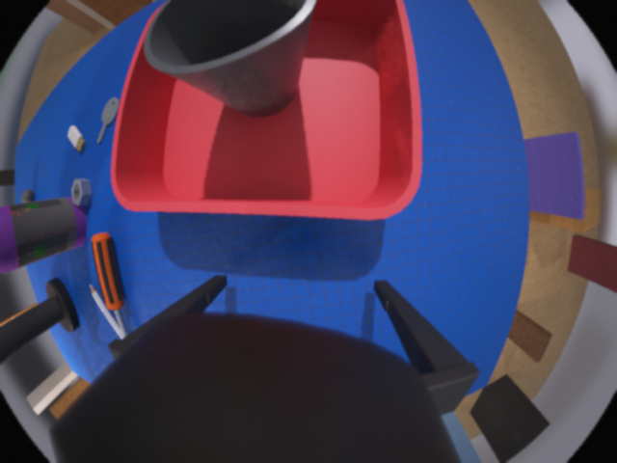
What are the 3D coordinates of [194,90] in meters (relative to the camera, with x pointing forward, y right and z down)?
(0.121, -0.086, -0.106)

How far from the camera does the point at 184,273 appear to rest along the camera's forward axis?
5.92 inches

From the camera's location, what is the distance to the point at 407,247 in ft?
0.47

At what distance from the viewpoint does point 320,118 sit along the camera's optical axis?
0.13 meters

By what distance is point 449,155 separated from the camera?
0.13m

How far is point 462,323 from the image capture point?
0.16 meters

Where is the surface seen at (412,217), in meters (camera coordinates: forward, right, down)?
(0.140, 0.073, -0.010)

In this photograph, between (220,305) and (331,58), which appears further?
(220,305)

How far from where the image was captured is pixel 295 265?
0.15 meters

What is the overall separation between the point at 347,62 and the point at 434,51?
0.09m

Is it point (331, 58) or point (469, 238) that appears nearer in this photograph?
point (331, 58)

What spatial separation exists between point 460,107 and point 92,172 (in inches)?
13.68

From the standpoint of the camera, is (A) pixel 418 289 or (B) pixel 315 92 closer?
(B) pixel 315 92

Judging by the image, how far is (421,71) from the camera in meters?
0.12

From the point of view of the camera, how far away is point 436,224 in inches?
5.55

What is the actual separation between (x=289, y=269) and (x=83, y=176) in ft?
0.81
